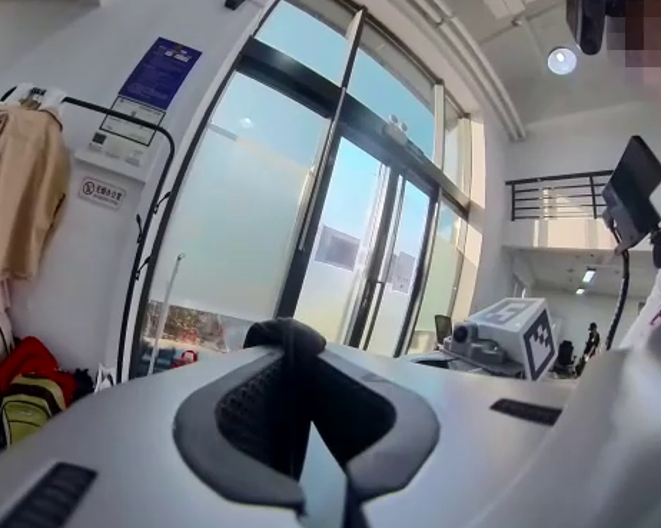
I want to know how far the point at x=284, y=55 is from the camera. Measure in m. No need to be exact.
I'd say 1.28 m.
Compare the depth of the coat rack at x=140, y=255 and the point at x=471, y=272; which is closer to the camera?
Closer: the coat rack at x=140, y=255
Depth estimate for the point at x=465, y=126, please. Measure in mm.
3250 mm from the camera.
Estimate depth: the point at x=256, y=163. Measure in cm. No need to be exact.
I'd estimate 144 cm.
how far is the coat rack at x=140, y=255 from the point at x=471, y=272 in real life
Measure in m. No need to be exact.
It comes to 3.66 m.
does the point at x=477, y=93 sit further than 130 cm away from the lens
Yes
